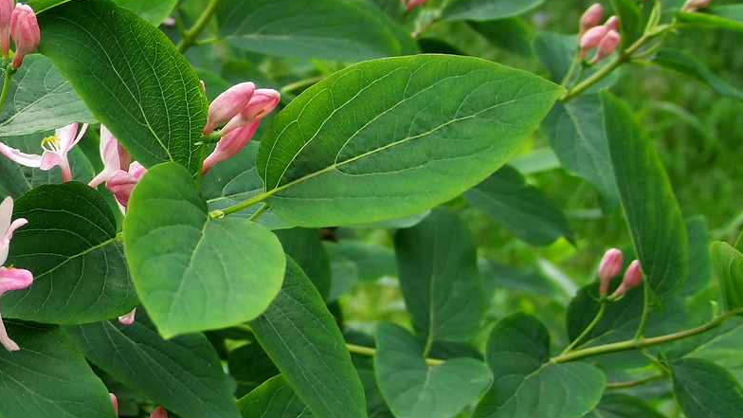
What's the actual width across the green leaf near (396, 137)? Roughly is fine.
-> 2 centimetres
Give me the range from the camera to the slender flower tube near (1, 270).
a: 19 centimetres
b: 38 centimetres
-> a
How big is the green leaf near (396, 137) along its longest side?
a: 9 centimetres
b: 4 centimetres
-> b
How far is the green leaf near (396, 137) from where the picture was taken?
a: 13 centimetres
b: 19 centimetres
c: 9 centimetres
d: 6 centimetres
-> b
